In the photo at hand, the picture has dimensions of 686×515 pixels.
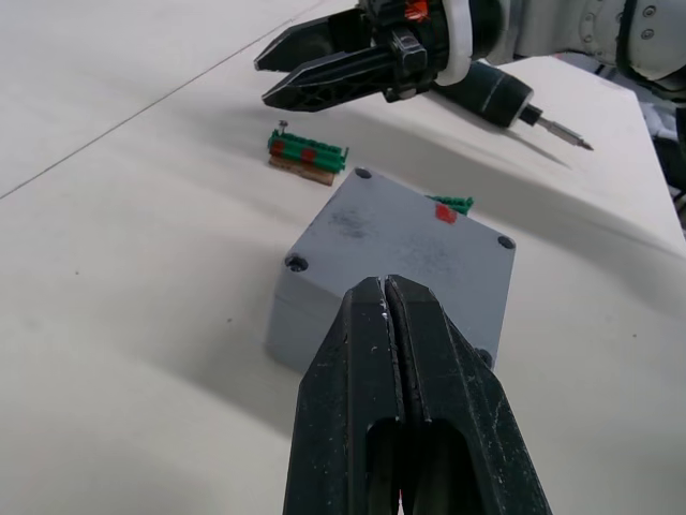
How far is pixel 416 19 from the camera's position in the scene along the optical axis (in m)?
0.213

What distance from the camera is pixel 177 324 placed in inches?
7.16

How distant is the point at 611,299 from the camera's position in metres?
0.268

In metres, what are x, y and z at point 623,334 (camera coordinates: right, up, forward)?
(0.168, -0.047, 0.249)

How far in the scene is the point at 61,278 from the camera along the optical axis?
0.607ft

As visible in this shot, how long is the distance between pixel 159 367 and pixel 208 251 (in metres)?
0.066

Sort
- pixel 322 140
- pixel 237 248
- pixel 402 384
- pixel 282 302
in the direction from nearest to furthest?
pixel 402 384, pixel 282 302, pixel 237 248, pixel 322 140

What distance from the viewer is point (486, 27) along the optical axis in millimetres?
223

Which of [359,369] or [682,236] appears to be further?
[682,236]

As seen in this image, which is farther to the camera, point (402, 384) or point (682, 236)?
point (682, 236)

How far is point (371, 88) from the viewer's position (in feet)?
0.771

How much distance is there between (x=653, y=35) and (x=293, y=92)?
0.637ft

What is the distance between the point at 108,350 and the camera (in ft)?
0.551

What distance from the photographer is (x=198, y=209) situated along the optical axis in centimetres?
23.1

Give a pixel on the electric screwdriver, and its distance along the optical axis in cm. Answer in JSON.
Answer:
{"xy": [505, 98], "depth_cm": 36.1}

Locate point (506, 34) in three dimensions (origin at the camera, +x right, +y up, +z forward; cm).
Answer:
(9.1, 12.3, 23.2)

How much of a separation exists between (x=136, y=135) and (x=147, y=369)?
159mm

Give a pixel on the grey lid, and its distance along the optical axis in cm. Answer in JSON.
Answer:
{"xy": [407, 230], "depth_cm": 17.3}

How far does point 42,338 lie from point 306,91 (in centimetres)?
17.4
